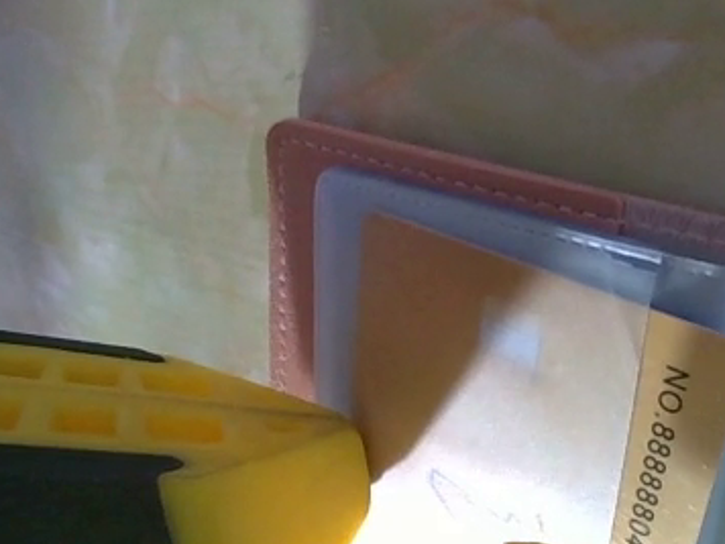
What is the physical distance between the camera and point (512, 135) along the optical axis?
0.101 metres

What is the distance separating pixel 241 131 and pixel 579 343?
0.069 metres

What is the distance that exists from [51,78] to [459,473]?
0.120 meters

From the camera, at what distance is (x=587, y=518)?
4.00 inches

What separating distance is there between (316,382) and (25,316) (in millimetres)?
115

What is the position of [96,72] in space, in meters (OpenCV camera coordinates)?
(-0.052, -0.039, 0.159)

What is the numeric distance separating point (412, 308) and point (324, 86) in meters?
0.036

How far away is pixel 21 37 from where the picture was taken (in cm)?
17.4

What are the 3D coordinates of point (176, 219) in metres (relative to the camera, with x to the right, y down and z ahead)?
(-0.036, -0.010, 0.155)

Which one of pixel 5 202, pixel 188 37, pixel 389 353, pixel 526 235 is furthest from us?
pixel 5 202

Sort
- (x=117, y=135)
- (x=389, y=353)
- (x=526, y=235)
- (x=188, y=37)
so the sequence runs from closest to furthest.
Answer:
(x=526, y=235)
(x=389, y=353)
(x=188, y=37)
(x=117, y=135)

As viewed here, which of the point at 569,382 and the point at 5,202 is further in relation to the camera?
the point at 5,202

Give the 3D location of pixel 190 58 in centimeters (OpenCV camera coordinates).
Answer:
(-3.0, -3.7, 13.9)

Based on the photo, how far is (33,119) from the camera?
18.1 cm

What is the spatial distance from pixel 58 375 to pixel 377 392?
46mm

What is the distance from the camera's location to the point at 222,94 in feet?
0.446

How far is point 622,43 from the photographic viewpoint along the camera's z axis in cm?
8.8

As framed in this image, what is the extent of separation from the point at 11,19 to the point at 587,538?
15.7 centimetres

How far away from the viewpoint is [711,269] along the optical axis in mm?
84

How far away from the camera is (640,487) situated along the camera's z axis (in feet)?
0.311

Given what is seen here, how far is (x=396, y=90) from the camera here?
0.366 feet

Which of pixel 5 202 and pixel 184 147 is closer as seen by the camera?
pixel 184 147

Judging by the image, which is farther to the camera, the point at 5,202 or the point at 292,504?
the point at 5,202
